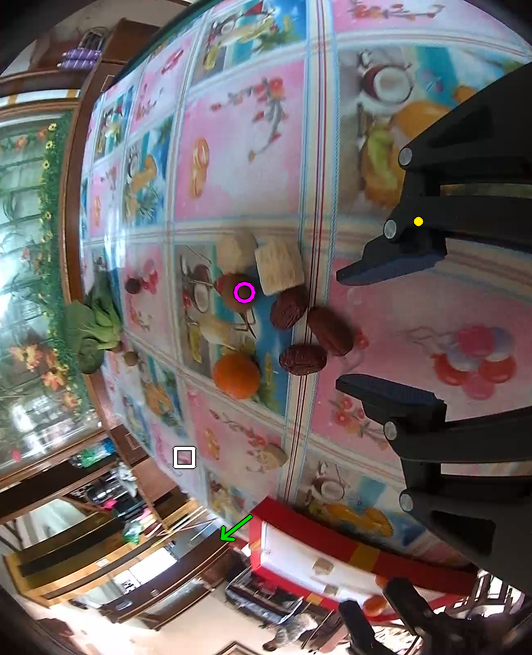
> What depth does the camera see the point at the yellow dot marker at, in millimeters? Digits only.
61
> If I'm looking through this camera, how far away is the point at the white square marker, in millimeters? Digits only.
332
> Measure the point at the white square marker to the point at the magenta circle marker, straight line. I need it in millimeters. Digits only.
308
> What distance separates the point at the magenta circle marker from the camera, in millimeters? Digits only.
149
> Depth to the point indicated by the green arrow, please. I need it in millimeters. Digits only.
2491
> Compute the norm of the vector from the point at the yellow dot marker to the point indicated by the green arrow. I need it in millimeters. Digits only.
3833
